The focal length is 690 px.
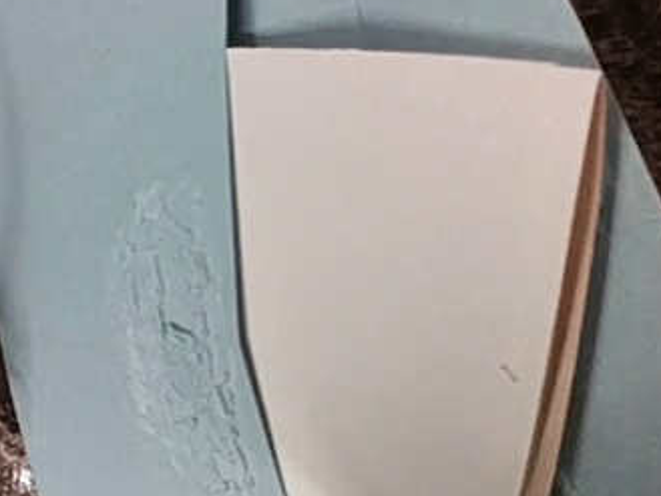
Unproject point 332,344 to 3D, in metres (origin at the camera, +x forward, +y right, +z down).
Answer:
(0.114, 0.000, 0.016)

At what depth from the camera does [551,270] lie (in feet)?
0.306

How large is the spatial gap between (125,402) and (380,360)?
0.066 meters

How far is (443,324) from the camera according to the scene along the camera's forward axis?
0.103m

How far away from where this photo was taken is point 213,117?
120 millimetres

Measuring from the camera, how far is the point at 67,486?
0.538ft

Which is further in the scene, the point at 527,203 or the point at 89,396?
the point at 89,396

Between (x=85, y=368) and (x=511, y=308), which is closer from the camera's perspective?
(x=511, y=308)

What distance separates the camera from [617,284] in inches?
3.63

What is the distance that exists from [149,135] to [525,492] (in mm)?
93

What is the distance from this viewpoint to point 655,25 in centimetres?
8.5

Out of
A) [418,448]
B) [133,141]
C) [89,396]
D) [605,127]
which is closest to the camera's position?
[605,127]

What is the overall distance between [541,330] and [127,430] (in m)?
0.096

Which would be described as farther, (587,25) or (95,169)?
(95,169)

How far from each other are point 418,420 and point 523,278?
0.097 ft

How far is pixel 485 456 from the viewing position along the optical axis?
102 mm

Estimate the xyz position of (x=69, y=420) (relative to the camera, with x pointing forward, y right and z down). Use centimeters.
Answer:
(15.8, -6.5, 4.2)

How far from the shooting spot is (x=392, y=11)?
0.335 ft

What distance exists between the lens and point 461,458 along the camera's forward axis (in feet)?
0.344

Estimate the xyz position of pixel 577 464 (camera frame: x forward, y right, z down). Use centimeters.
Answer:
(9.8, 3.8, 3.3)

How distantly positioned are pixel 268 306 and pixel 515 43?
6.0 centimetres

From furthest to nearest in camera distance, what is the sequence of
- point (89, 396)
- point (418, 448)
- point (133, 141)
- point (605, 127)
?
1. point (89, 396)
2. point (133, 141)
3. point (418, 448)
4. point (605, 127)
